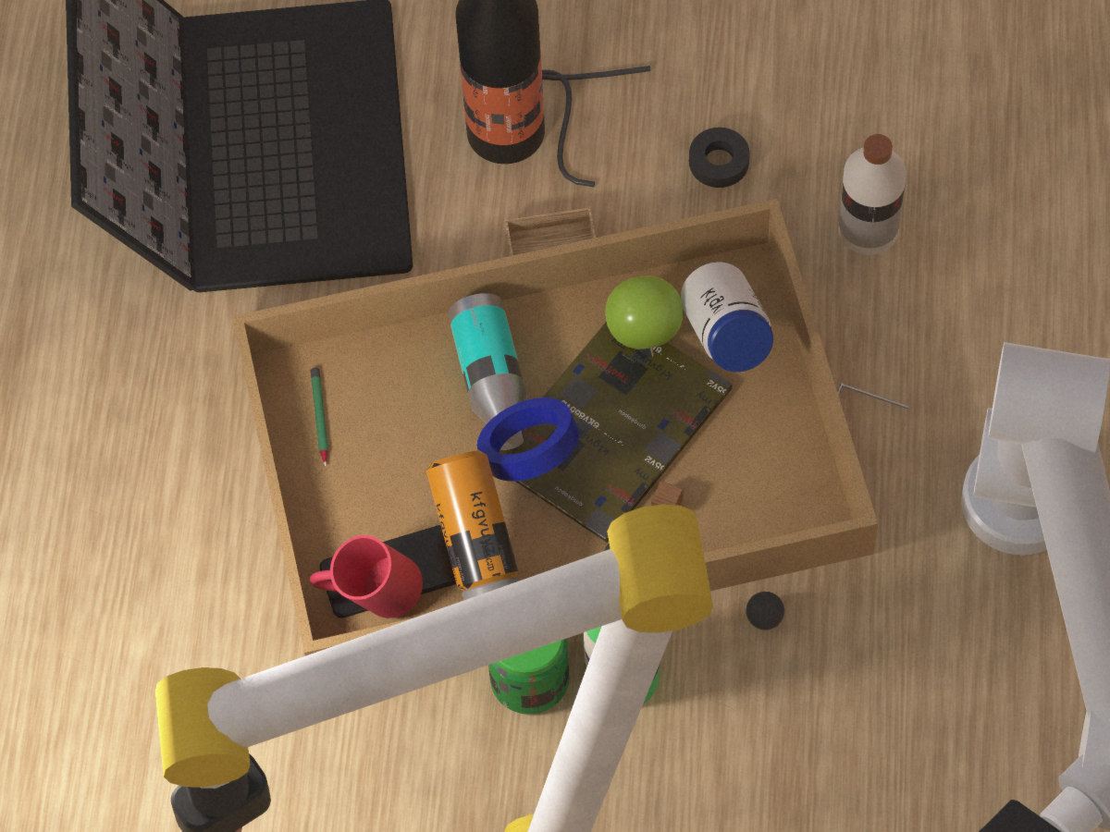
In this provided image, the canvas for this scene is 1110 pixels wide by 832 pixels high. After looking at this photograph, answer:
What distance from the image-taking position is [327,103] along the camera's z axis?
142.84 inches

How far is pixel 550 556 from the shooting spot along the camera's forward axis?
3374mm

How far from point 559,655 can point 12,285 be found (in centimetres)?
78.6

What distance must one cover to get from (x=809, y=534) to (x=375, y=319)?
0.54 meters

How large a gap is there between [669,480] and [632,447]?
5.2 centimetres

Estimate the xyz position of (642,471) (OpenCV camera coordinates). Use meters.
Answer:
(0.092, 0.059, 3.404)

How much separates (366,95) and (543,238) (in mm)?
272

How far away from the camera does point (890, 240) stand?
352.1cm

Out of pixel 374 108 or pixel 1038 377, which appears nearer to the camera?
pixel 1038 377

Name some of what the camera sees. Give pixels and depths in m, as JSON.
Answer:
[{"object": "hex key", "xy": [870, 395], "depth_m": 3.451}, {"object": "jar", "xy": [473, 523], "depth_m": 3.270}]

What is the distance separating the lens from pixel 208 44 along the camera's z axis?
12.035ft

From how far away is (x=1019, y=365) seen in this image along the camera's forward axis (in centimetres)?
300.8

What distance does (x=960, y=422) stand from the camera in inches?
135.29

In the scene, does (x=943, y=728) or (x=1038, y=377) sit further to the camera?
(x=943, y=728)

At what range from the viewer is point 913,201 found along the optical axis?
3.56m

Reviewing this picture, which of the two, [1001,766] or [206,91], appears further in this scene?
[206,91]

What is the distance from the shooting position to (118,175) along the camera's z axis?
344.2 centimetres

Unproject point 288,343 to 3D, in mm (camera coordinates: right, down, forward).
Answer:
(-289, -79, 3490)
